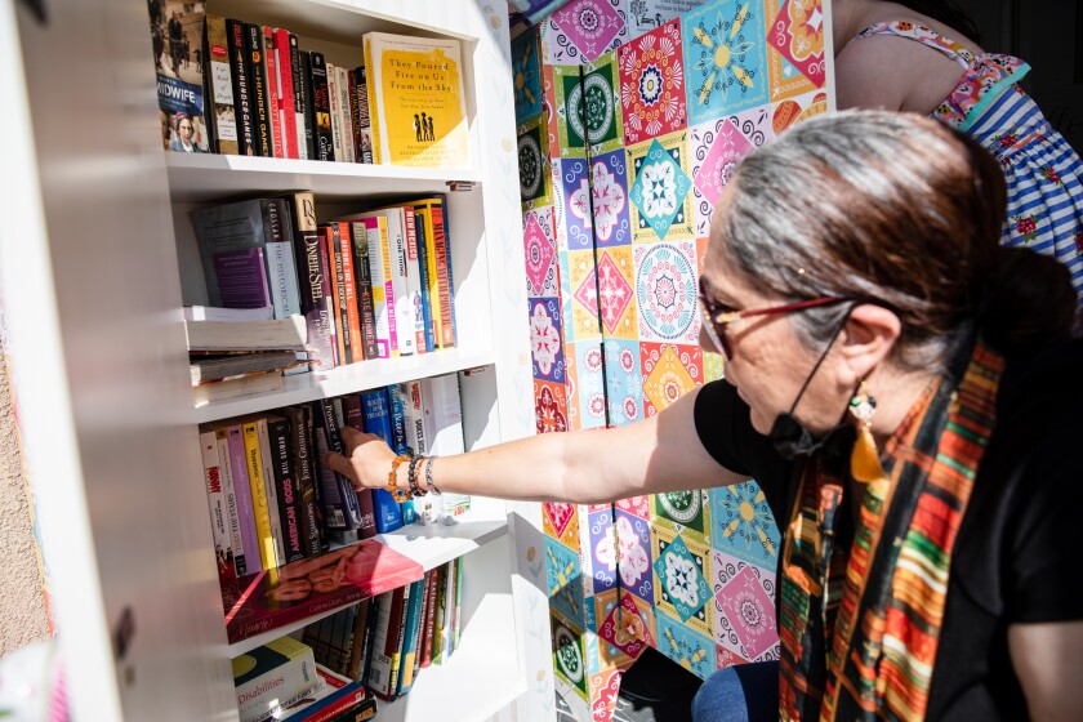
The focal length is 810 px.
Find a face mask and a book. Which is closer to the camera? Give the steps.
Face mask: pixel (800, 433), depth ≈ 73.6 cm
Book: pixel (312, 587), depth ≈ 98.2 cm
Compare the depths: 73.6 < 98.2
Answer: face mask
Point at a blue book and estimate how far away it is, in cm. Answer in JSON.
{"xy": [386, 432], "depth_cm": 112.7}
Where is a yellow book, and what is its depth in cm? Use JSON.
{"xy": [259, 497], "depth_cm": 99.4}
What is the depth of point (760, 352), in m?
0.722
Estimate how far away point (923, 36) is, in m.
0.975
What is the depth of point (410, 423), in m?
1.151
